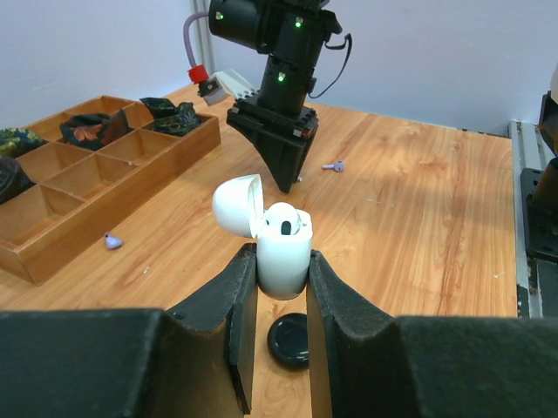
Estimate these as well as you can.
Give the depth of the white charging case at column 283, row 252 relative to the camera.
11.6 centimetres.
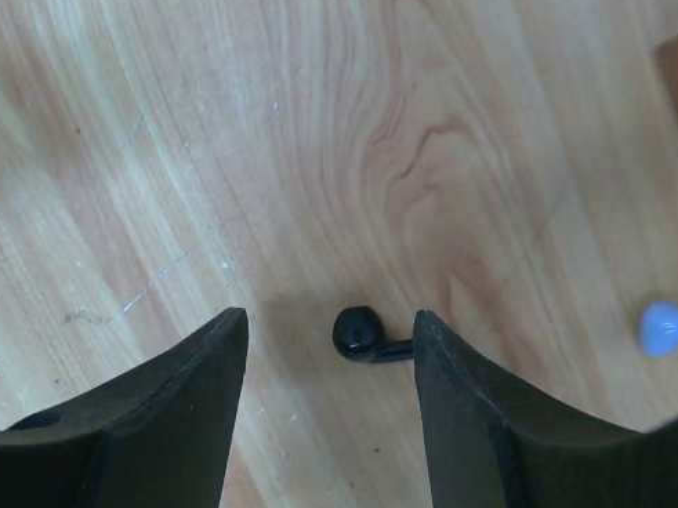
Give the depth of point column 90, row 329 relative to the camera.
16.9 centimetres.
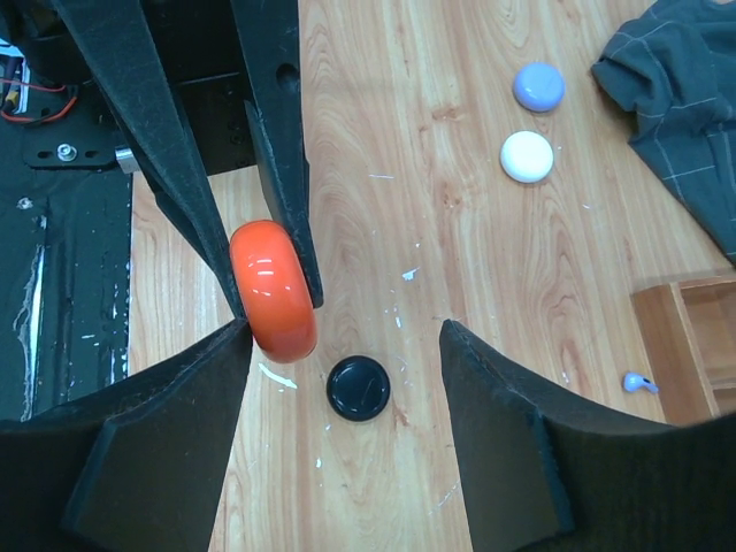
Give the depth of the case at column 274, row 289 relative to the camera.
13.3 centimetres.
